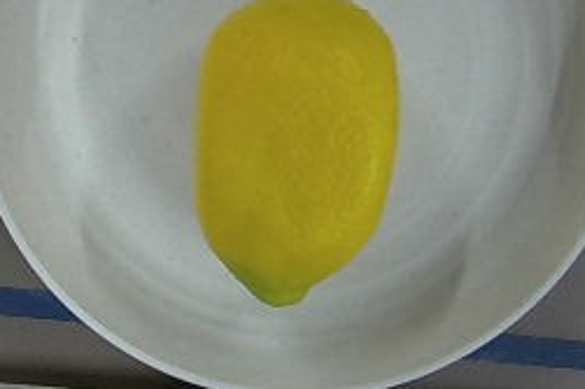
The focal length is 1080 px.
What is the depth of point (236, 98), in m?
0.288
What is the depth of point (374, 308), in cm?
35.0
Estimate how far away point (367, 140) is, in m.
0.284
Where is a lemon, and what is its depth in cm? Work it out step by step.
Location: (299, 94)
Opposite edges: (199, 132), (395, 141)
Size in pixels = √((395 - 199)² + (141 - 132)²) = 196 px
Real size ≈ 5.2 cm
Distance from the camera = focal length · real size / size in pixels = 1080 · 5.2 / 196 = 28.7 cm
